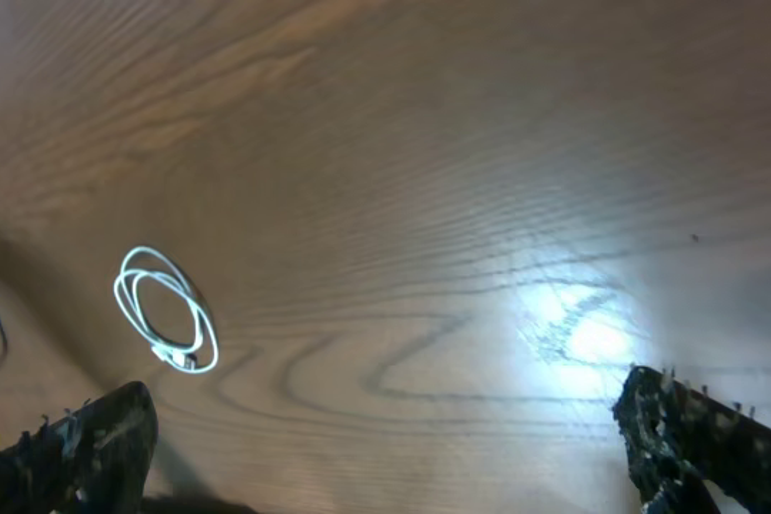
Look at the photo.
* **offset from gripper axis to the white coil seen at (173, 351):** Left: 20.0 cm, down: 20.5 cm
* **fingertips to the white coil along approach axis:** 30.2 cm
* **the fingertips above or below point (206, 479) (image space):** Above
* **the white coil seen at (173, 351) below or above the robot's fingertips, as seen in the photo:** Above
